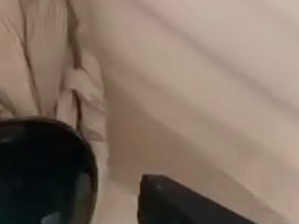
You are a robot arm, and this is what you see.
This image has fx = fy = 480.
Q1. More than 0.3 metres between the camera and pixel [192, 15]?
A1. No.

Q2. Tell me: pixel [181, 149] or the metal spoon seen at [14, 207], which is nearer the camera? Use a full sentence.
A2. Looking at pixel [181, 149] and the metal spoon seen at [14, 207], what sits nearer the lens is the metal spoon seen at [14, 207].

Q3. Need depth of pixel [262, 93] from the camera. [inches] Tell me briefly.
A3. In camera coordinates, pixel [262, 93] has a depth of 6.2 inches.

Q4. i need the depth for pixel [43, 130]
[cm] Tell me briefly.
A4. The distance between the lens and pixel [43, 130] is 12.6 centimetres.

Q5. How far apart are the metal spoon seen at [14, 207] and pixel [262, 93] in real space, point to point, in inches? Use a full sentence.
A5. Pixel [262, 93] lies at a distance from the metal spoon seen at [14, 207] of about 3.3 inches.

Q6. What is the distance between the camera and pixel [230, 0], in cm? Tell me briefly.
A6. Along the camera's viewing axis, pixel [230, 0] is 15.5 centimetres out.

